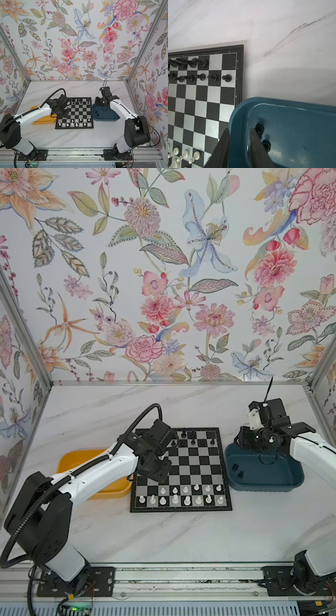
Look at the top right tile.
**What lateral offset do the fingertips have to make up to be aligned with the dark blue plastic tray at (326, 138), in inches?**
5.8 inches to the right

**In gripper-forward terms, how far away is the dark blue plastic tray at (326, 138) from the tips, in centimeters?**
3.5 centimeters

